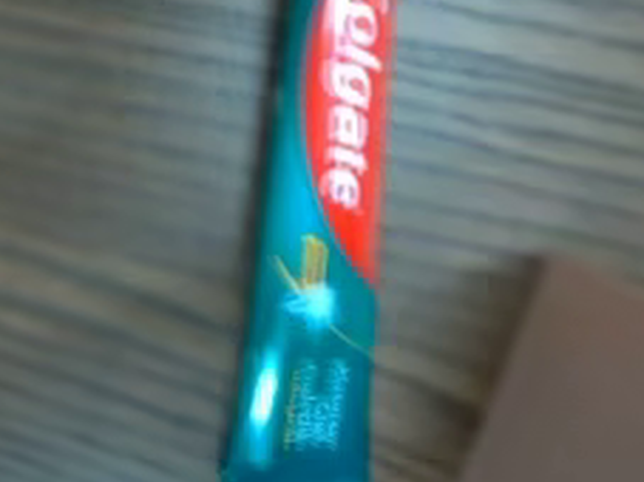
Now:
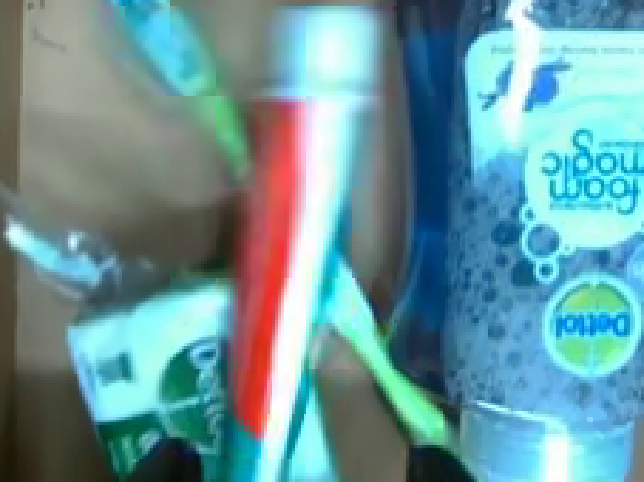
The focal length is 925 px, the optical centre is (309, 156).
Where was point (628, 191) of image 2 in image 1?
out of view
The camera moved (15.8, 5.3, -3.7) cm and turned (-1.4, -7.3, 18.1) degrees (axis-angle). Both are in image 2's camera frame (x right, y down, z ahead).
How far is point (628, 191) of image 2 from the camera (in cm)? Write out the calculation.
Same point in image 1: out of view, so can't triangulate
Depth ≈ 20.3 cm
